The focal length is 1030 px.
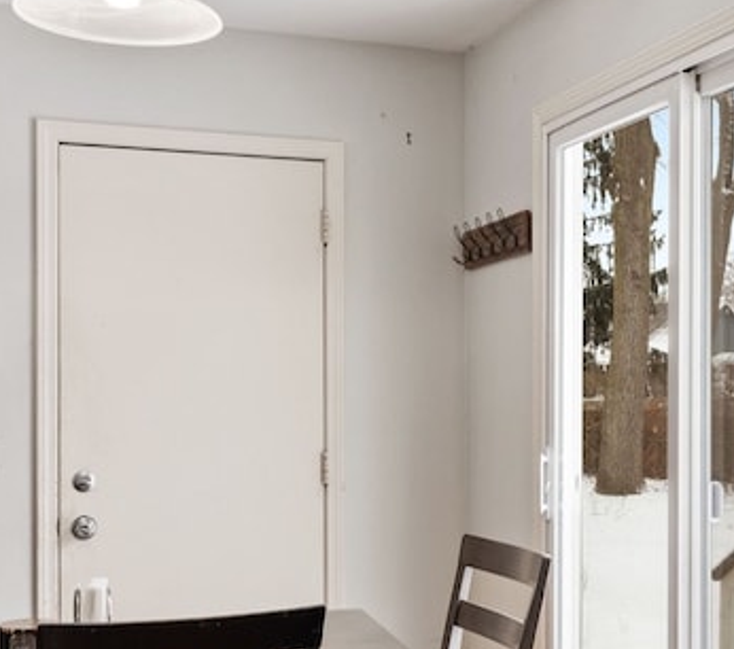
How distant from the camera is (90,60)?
326cm

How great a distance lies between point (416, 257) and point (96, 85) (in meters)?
1.21

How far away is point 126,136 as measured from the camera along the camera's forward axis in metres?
3.27

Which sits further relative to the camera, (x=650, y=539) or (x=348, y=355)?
(x=348, y=355)

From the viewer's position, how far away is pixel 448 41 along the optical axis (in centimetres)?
357

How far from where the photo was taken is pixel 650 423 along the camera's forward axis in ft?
8.76

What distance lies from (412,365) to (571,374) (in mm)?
687

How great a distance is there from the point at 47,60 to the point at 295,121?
2.67ft

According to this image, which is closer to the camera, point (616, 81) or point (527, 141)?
point (616, 81)

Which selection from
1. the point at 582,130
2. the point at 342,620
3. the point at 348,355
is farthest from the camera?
the point at 348,355

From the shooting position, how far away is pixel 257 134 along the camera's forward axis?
343 centimetres

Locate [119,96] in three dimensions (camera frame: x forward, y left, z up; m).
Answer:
(3.28, 0.79, 0.72)

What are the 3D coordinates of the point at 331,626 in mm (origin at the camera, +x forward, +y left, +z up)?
(2272, 79, -681)

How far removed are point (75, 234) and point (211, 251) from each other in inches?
17.0

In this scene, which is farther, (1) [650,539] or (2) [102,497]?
(2) [102,497]

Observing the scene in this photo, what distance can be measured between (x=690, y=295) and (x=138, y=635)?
1608 mm

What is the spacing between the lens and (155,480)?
3.23 m

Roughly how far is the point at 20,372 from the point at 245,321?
73 cm

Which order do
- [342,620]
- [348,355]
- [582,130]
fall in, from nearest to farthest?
[342,620] < [582,130] < [348,355]

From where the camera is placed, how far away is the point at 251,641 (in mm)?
1485

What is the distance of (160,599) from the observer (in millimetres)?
3197

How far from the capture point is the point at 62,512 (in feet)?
10.3

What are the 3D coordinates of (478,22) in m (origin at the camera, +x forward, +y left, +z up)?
(3.39, -0.36, 0.97)
